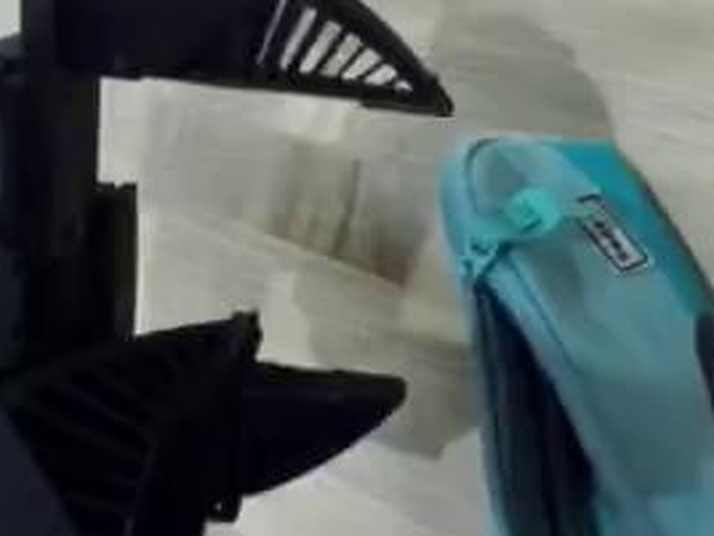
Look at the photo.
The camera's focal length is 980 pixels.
what depth is point <41, 46> at
Report lengths in m. Roughly is fine. Just the number.
=> 0.26
Can you measure point <265, 230> to the bag at <616, 452>, in m? Roughly is fine. Just the number.
=> 0.24
Depth of point <59, 292> from the viewer, in m? Roughly is fine. Just the number.
=> 0.29
What is the distance between point <9, 9> and point <59, 292>, measured point to point, in m? Roughly is fine. Just the number.
=> 0.34
What's the range from the camera to the bag at <616, 452>, in m? Roughly is fine. Just the number.
=> 0.27
